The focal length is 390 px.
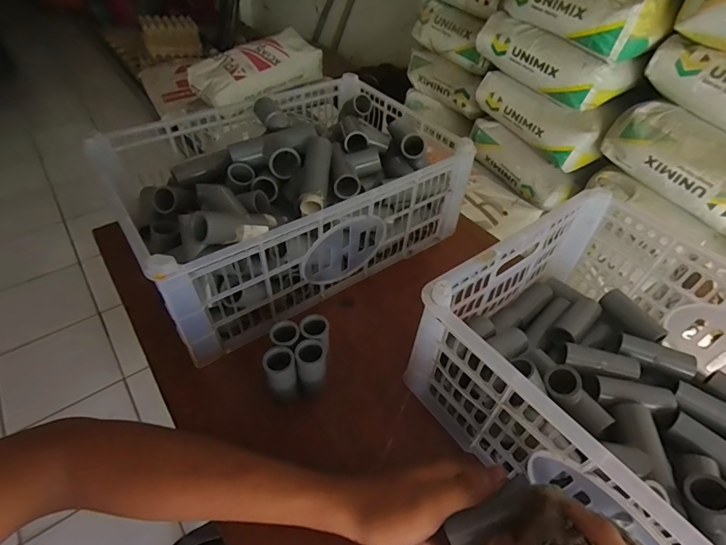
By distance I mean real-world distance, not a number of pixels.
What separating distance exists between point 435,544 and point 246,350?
264mm

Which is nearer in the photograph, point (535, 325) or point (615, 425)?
point (615, 425)

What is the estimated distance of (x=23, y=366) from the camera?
3.841ft

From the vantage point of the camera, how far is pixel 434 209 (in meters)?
0.535

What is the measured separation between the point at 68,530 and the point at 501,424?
1054 millimetres

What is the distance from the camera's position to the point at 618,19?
78.7 centimetres

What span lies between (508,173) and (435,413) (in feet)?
3.027

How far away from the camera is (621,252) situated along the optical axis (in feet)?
2.661

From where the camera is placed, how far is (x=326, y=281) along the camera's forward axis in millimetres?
479

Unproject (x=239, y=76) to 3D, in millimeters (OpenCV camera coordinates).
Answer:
(-492, -779, 1558)

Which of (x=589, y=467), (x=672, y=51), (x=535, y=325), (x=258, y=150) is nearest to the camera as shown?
(x=589, y=467)

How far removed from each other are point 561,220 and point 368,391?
275 millimetres

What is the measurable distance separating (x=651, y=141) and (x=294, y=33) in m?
1.509

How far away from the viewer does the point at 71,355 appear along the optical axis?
1.217 m

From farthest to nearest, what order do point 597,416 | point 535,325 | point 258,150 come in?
point 258,150 > point 535,325 > point 597,416

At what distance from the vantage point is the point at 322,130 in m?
0.567

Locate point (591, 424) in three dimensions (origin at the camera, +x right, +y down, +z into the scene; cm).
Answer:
(20.0, 13.3, 34.4)

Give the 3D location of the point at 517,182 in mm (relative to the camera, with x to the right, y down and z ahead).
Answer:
(443, -258, 1126)

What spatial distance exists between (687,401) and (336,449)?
331 millimetres

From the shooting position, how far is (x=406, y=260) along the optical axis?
1.841 feet

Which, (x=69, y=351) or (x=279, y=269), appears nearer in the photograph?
(x=279, y=269)

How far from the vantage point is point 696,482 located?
292 millimetres

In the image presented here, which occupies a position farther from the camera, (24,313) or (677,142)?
(24,313)
